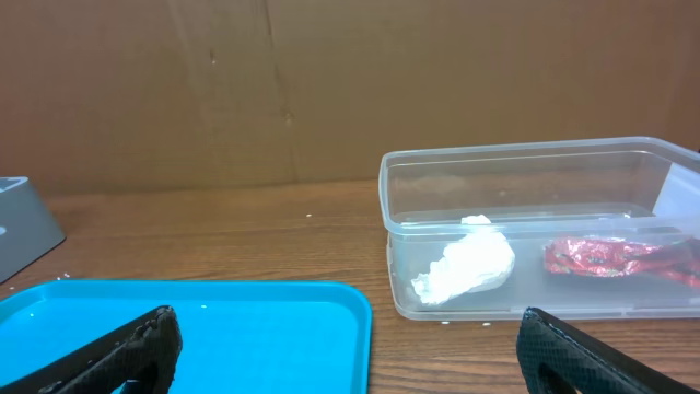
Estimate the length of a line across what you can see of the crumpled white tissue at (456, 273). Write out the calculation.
True size ~ 9.0 cm
Edges: (416, 295), (509, 247)
Apparent size = sqrt((509 - 416)**2 + (295 - 247)**2) = 105 px
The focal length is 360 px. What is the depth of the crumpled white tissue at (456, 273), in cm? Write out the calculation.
Distance = focal length * true size / apparent size = 360 * 9.0 / 105 = 30.9 cm
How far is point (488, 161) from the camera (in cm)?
43.3
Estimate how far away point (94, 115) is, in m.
0.63
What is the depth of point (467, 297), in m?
0.32
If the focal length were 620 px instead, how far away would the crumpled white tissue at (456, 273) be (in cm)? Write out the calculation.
Distance = focal length * true size / apparent size = 620 * 9.0 / 105 = 53.1 cm
